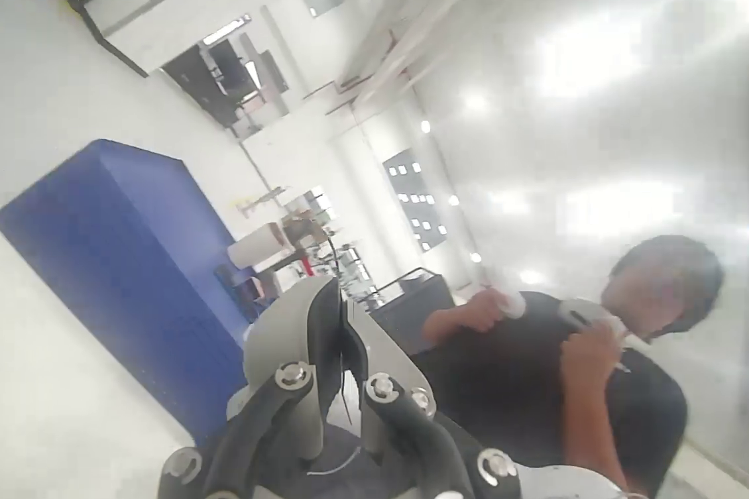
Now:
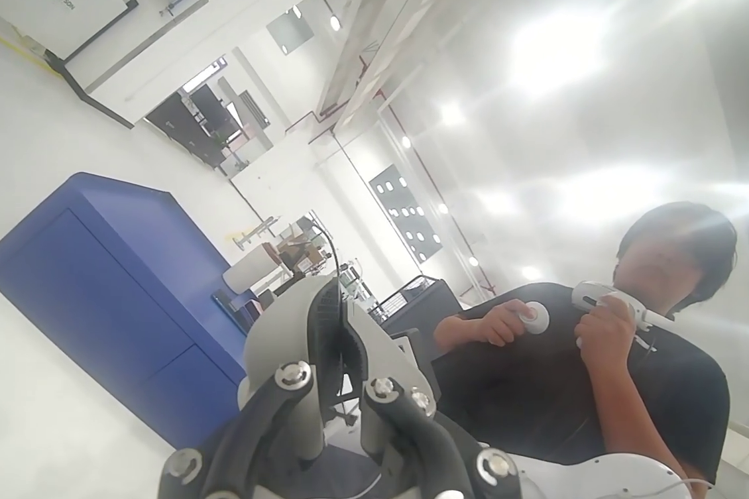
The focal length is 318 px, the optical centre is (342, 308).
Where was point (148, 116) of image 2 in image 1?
[164, 67]
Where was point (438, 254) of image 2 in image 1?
[442, 245]
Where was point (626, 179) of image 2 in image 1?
[639, 196]
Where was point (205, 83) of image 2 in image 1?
[226, 38]
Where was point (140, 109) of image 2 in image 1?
[157, 58]
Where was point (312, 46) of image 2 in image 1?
[342, 13]
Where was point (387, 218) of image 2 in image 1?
[396, 202]
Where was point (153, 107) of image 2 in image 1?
[170, 57]
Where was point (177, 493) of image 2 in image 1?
on the gripper
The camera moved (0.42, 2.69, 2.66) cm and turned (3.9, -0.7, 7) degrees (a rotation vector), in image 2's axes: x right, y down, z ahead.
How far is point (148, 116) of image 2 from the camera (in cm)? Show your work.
In image 1: (164, 67)
Lens distortion: too large to triangulate
Depth ≈ 483.5 cm
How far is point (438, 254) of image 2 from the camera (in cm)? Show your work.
In image 1: (442, 245)
Lens distortion: small
Corrected for the turn = (442, 245) rotated by (-3.9, 0.7, -7) degrees = (438, 255)
Parallax in y = 255 - 254 = 1 px, too small to triangulate
Depth ≈ 757.0 cm
